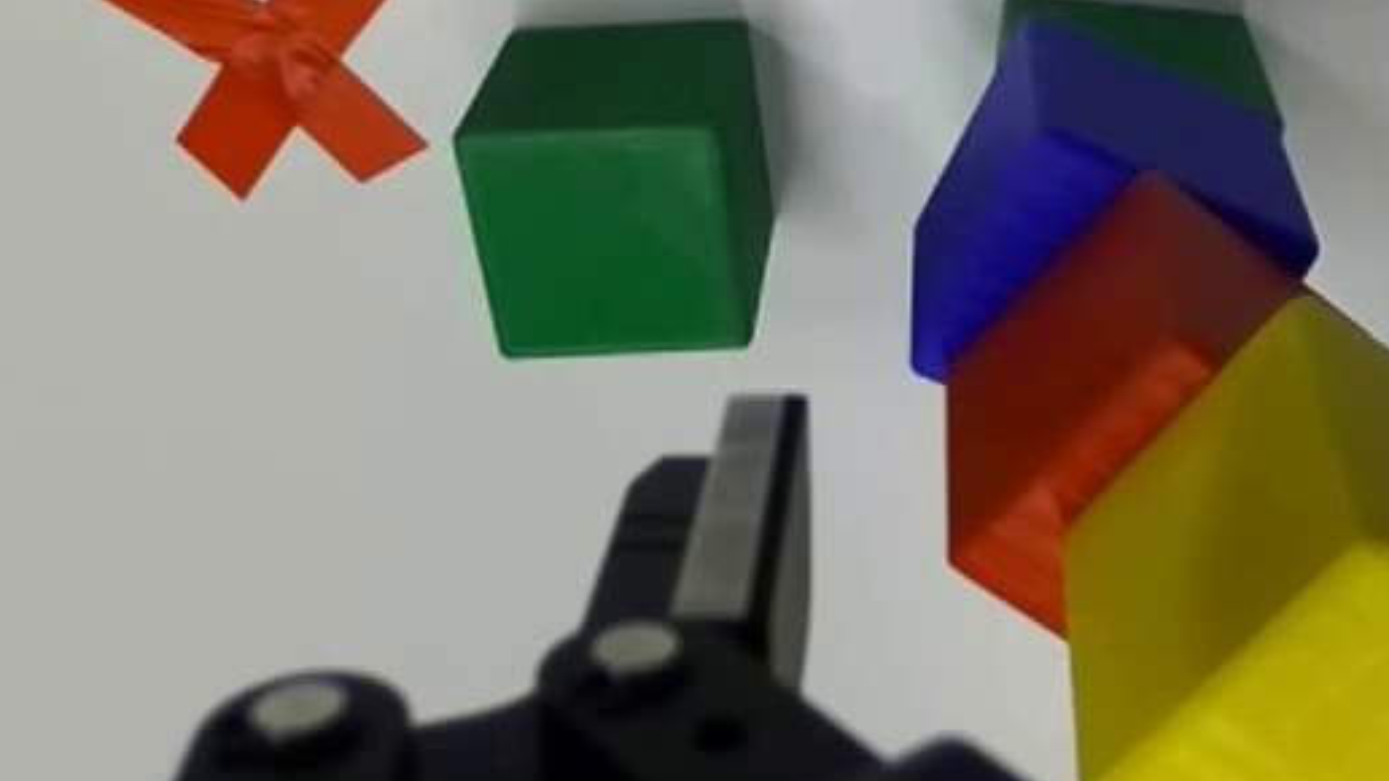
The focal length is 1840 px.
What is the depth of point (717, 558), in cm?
12.9
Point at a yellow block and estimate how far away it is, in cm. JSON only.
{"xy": [1376, 696], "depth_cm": 19.5}
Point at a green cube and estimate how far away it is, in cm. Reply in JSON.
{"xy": [609, 149], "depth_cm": 33.3}
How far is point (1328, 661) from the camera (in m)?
0.193
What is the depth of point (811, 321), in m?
0.410
